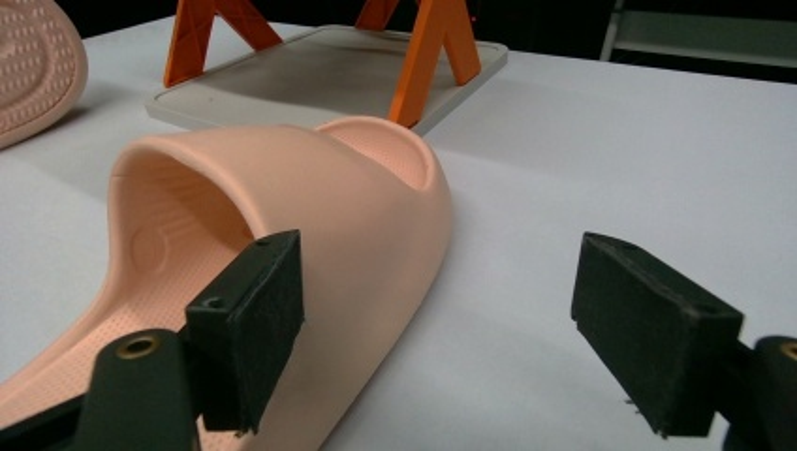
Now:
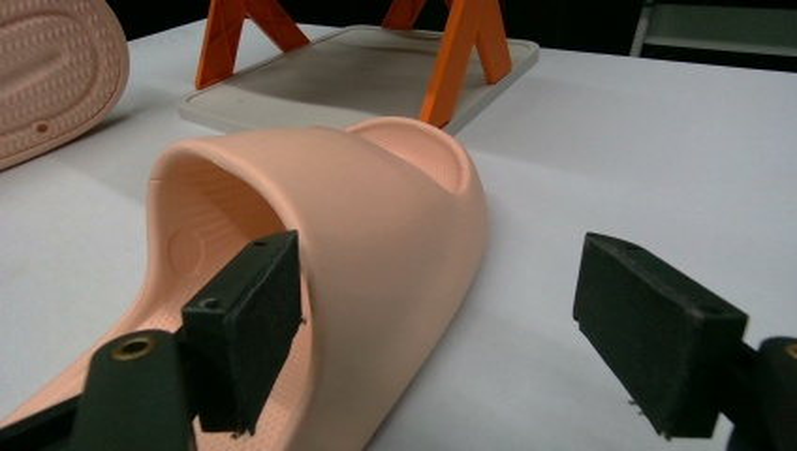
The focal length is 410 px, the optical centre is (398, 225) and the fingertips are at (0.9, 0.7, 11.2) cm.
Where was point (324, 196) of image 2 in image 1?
[285, 191]
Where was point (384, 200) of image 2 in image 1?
[346, 195]
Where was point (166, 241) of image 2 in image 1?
[128, 238]
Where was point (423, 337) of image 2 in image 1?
[387, 328]
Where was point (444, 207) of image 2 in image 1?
[409, 204]
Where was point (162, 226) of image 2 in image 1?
[125, 223]
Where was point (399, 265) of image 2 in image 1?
[361, 258]
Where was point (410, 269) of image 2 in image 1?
[372, 262]
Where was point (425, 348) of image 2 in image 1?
[390, 339]
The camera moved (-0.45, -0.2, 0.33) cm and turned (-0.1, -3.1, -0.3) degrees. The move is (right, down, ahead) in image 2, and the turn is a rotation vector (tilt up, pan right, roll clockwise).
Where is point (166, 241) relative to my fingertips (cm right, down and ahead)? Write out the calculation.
In image 1: (128, 238)
Lens distortion: small
With the camera's turn undone = (128, 238) rotated by (0.1, 3.1, 0.3) degrees = (159, 236)
Disparity in x = 159 - 166 = -7 px, too small to triangulate
Estimated depth: about 14.5 cm
Right of the camera = (x - centre x) * depth / focal length = (166 - 398) * 14.5 / 410 = -8.2 cm
Down from the camera = (y - centre y) * depth / focal length = (241 - 225) * 14.5 / 410 = 0.6 cm
Offset = (right, down, depth) - fingertips = (-8.2, 0.6, 14.5) - (0.9, 0.7, 11.2) = (-9.1, -0.1, 3.3) cm
Between the fingers? no
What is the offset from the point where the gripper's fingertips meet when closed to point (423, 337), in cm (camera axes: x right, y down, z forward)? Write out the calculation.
In image 1: (387, 328)
Lens distortion: small
With the camera's turn undone = (387, 328) rotated by (0.1, 3.1, 0.3) degrees = (409, 327)
Disparity in x = 409 - 423 = -14 px
Pixels from centre = 409 - 398 = 11 px
Depth = (focal length * move right - pixels from centre * move ahead) / disparity = (410 * (-0.45) - 11 * 0.33) / (-14) = (-184.5 - 3.63) / (-14) = -188.13 / (-14) = 13.4 cm
Right of the camera = (x - centre x) * depth / focal length = (423 - 398) * 13.4 / 410 = 0.8 cm
Down from the camera = (y - centre y) * depth / focal length = (337 - 225) * 13.4 / 410 = 3.7 cm
Offset = (right, down, depth) - fingertips = (0.8, 3.7, 13.4) - (0.9, 0.7, 11.2) = (-0.1, 3.0, 2.2) cm
Between the fingers? no
